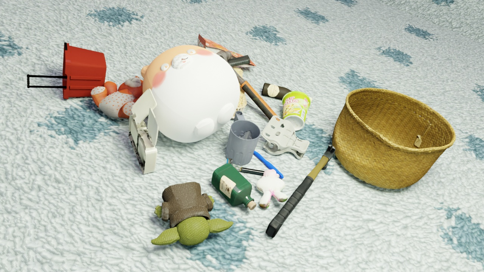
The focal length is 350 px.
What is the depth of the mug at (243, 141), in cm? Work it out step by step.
Opposite edges: (242, 114), (229, 162)
True span ≈ 14.4 cm
Apparent span = √((242 − 229)² + (162 − 114)²) = 50 px
Depth = focal length × true span / apparent span = 350 × 14.4 / 50 = 100.8 cm
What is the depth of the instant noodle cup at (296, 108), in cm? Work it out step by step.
Opposite edges: (296, 91), (296, 130)
True span ≈ 13.3 cm
Apparent span = 130 − 91 = 39 px
Depth = focal length × true span / apparent span = 350 × 13.3 / 39 = 119.4 cm
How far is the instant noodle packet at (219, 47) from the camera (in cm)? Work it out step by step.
Opposite edges: (198, 38), (255, 66)
True span ≈ 25.0 cm
Apparent span = √((255 − 198)² + (66 − 38)²) = 64 px
Depth = focal length × true span / apparent span = 350 × 25.0 / 64 = 136.7 cm
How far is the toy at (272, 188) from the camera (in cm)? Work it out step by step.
Opposite edges: (272, 169), (280, 202)
True span ≈ 8.9 cm
Apparent span = √((280 − 272)² + (202 − 169)²) = 34 px
Depth = focal length × true span / apparent span = 350 × 8.9 / 34 = 91.6 cm
